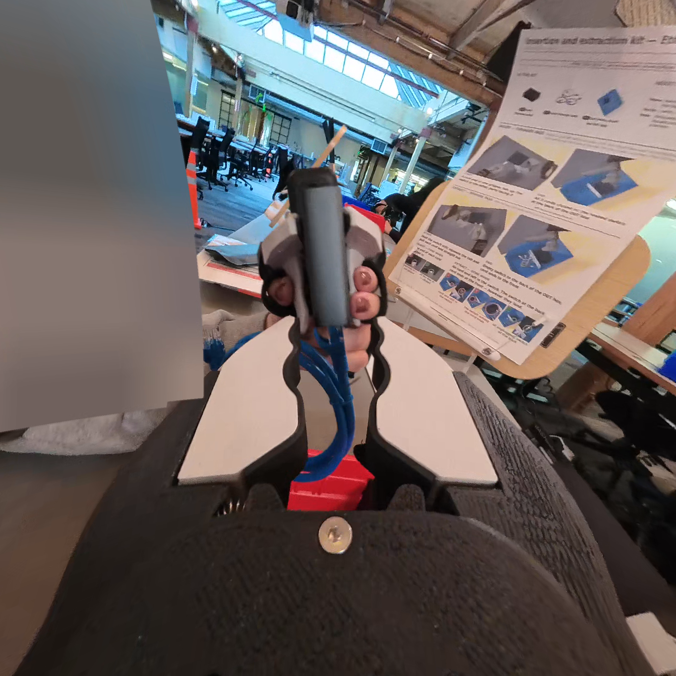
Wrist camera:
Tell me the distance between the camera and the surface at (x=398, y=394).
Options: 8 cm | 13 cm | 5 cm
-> 8 cm
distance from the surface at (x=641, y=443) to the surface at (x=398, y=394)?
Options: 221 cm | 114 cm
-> 221 cm
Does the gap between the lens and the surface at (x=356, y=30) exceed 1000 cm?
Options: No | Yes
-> No
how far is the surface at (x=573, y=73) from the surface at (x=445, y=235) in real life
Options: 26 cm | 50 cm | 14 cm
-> 26 cm
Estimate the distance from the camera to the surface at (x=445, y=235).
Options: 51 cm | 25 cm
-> 51 cm
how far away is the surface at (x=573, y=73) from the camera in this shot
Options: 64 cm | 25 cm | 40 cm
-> 40 cm
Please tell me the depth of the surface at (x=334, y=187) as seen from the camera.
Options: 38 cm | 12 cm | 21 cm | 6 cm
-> 12 cm
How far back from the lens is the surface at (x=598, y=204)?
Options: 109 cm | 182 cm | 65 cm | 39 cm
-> 39 cm
